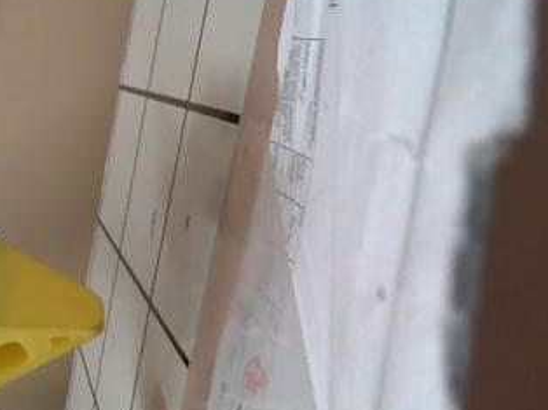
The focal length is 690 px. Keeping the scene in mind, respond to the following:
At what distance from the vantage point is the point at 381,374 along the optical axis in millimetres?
64

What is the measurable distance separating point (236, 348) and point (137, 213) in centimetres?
19.7

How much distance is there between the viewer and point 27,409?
60.4cm

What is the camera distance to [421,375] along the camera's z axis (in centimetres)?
6.0

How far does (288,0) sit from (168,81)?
6.82 inches

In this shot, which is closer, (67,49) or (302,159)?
(302,159)

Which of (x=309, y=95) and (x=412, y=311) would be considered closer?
(x=412, y=311)

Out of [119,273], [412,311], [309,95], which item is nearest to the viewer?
[412,311]

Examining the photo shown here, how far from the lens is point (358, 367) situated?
68mm

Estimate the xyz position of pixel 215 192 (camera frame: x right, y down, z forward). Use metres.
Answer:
(-0.023, -0.004, 0.280)

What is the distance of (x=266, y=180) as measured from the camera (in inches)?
9.03

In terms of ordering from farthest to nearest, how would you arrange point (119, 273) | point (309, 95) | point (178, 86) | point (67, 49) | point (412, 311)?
1. point (67, 49)
2. point (119, 273)
3. point (178, 86)
4. point (309, 95)
5. point (412, 311)

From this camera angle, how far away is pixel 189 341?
0.283 meters

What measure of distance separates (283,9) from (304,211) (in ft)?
0.261

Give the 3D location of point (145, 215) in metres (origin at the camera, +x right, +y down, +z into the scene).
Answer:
(-0.071, 0.007, 0.393)

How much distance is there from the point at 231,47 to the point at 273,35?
1.93 inches

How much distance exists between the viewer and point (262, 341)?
21.2cm

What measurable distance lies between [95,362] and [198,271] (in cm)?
22.3

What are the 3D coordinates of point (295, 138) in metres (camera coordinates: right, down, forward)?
(0.007, -0.019, 0.203)

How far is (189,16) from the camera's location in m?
0.363

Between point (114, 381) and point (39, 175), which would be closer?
point (114, 381)

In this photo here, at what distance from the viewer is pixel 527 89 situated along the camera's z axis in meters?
0.119
